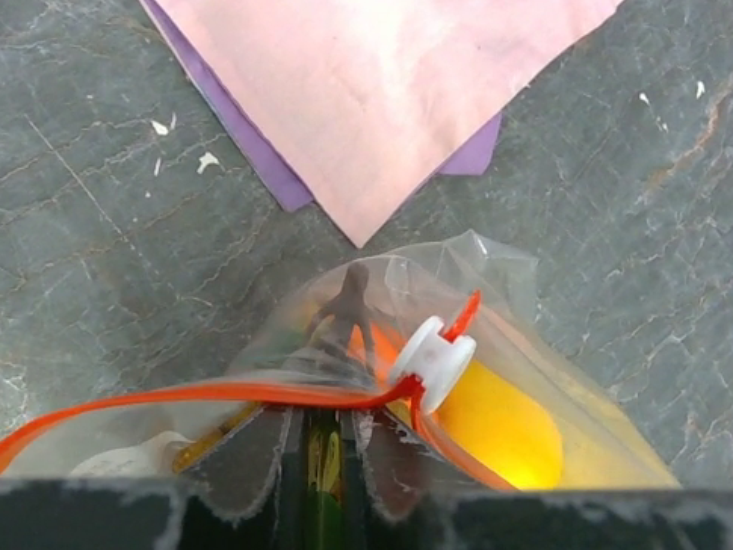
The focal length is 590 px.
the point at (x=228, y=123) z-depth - 27.1 centimeters.
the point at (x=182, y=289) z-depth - 26.8 centimeters.
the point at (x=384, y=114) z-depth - 29.6 centimeters.
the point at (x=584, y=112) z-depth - 35.3 centimeters.
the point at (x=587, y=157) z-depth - 35.5 centimeters.
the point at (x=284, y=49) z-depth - 27.5 centimeters.
